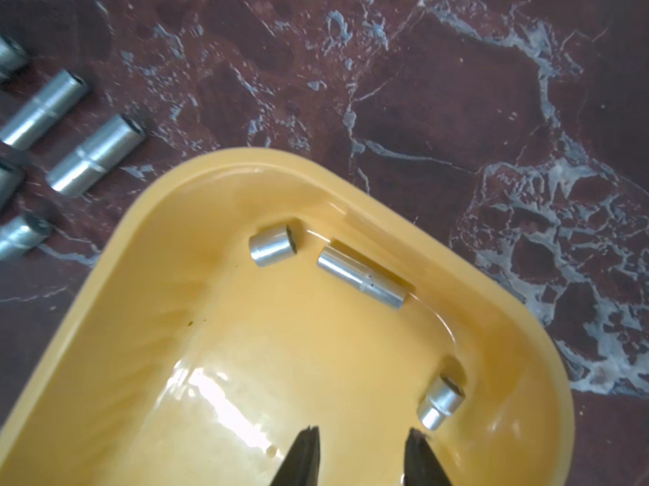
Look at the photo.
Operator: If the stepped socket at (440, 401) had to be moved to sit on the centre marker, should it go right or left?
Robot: left
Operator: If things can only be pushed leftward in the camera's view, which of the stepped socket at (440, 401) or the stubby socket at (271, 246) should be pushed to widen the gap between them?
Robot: the stubby socket
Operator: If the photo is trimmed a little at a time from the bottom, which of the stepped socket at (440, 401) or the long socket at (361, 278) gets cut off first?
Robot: the stepped socket
